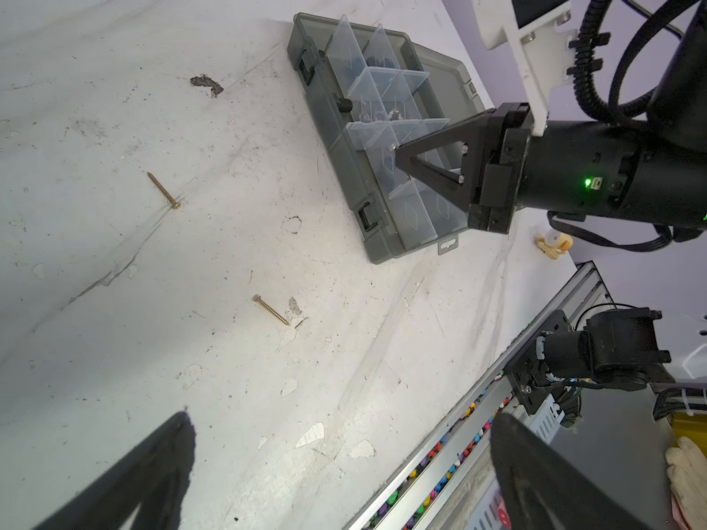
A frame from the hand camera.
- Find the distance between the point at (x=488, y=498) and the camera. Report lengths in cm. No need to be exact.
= 36
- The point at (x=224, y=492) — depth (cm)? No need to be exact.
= 23
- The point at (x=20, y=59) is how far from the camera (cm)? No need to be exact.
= 24
